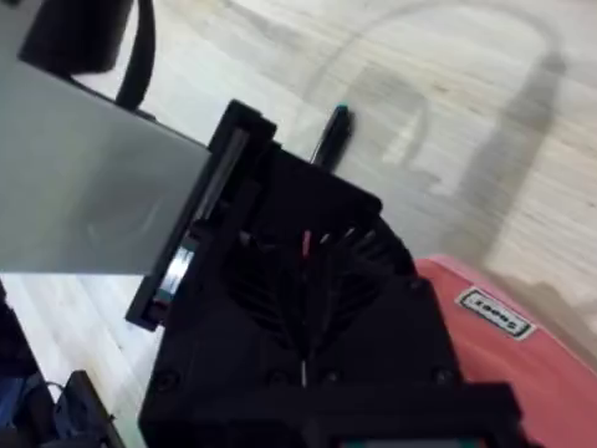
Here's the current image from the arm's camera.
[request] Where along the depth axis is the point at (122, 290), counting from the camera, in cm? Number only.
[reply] 49.9
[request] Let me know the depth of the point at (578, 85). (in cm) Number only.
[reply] 26.3
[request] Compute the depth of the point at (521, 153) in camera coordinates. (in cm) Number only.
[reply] 27.7
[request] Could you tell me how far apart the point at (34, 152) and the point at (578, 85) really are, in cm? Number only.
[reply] 28.1
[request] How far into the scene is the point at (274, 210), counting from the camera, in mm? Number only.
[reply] 197
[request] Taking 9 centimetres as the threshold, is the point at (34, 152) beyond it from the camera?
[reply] Yes
